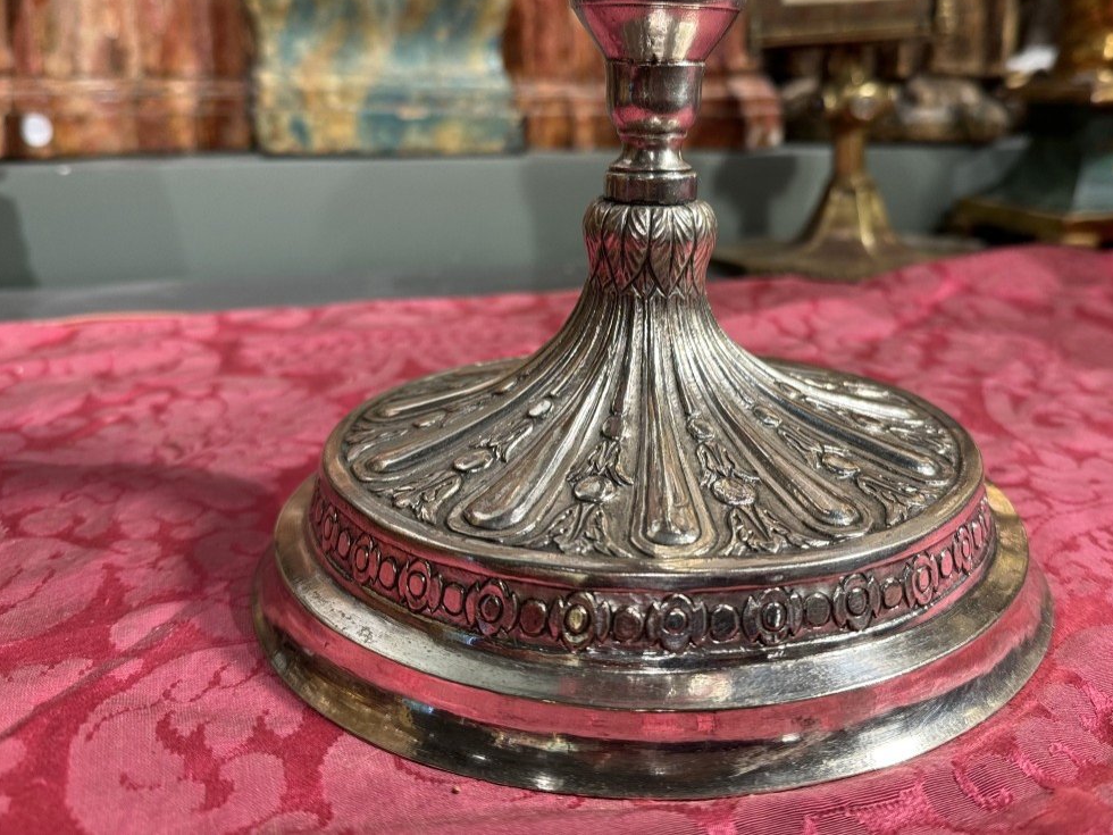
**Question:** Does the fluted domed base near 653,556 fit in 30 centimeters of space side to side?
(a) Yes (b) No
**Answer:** a

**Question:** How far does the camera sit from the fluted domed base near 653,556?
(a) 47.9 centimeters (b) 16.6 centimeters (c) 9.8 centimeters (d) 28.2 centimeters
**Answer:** d

